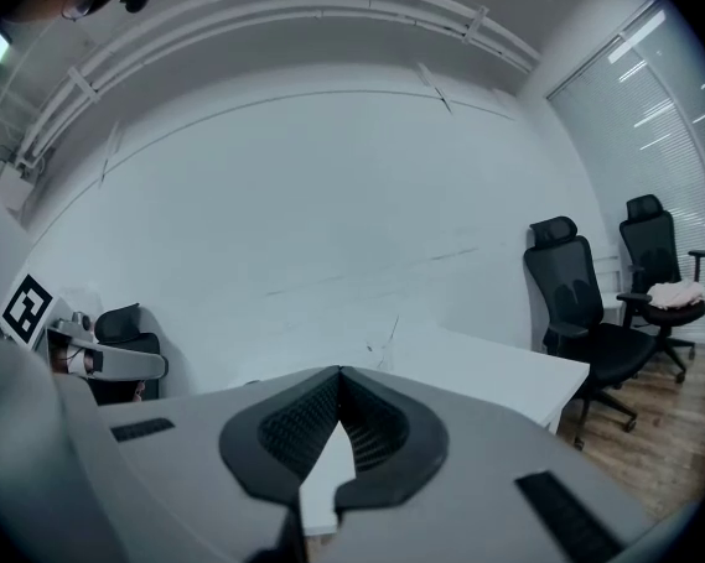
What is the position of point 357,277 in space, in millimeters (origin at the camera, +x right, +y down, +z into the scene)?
(21, -15, 774)

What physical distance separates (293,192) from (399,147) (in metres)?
0.611

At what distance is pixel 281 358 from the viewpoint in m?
0.707

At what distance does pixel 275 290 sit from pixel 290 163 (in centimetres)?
59.1

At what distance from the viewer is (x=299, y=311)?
0.731 m

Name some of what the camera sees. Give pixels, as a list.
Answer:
- cup (384,338)

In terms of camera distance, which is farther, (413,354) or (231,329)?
(231,329)

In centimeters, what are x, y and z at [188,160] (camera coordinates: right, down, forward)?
(-86.6, -64.5, 68.4)

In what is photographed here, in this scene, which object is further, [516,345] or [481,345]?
[516,345]

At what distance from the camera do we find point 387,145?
843 millimetres

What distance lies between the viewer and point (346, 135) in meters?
0.815

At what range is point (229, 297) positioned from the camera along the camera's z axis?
0.694 metres

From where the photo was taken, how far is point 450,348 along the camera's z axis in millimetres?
570

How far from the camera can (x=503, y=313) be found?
877mm

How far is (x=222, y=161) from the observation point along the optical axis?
0.714 m

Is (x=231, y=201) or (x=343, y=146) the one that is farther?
(x=343, y=146)

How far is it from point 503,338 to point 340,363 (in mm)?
913

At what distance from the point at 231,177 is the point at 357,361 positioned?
38.87 inches
